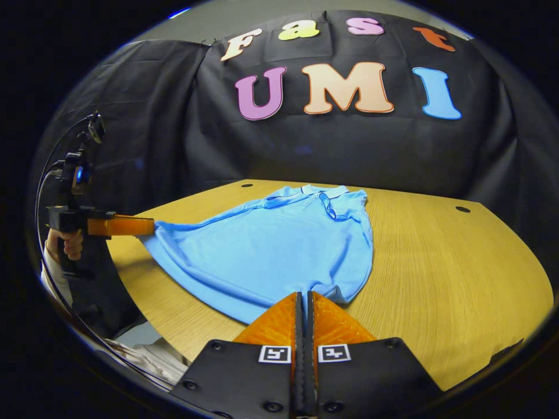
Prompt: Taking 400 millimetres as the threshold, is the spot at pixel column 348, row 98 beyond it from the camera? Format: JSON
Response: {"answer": true}

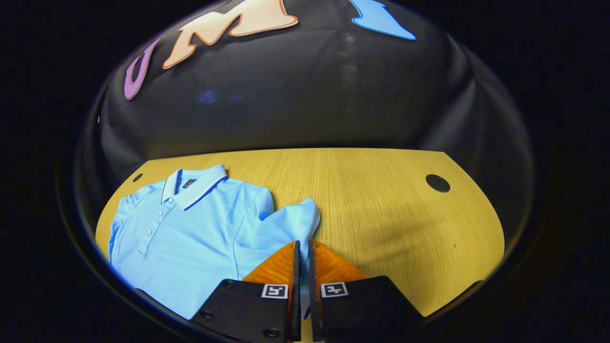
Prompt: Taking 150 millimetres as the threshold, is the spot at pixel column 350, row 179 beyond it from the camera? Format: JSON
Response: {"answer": true}

